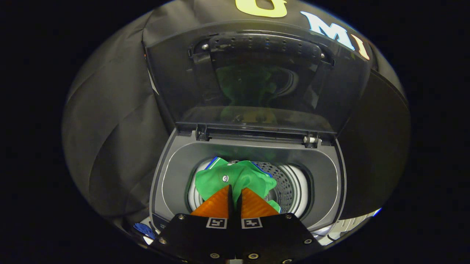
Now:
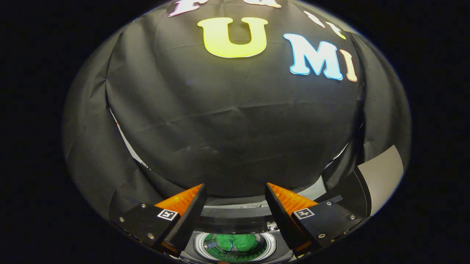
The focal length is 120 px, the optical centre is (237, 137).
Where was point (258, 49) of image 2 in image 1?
[280, 14]
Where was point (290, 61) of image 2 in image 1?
[307, 26]
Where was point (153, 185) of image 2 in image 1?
[164, 121]
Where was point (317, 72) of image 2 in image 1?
[331, 39]
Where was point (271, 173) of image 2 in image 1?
hidden
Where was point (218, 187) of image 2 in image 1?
hidden
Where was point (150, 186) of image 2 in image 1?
[161, 121]
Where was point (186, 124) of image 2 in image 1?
hidden
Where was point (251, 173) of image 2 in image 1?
hidden
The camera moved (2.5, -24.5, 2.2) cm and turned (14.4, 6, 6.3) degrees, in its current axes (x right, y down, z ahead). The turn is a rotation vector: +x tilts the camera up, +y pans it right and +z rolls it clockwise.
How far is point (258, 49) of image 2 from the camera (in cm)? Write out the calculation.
Same point in image 1: (280, 14)
Lens distortion: too large to triangulate
Depth ≈ 39.6 cm
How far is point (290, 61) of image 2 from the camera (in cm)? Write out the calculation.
Same point in image 1: (307, 26)
Lens distortion: too large to triangulate
Depth ≈ 42.7 cm
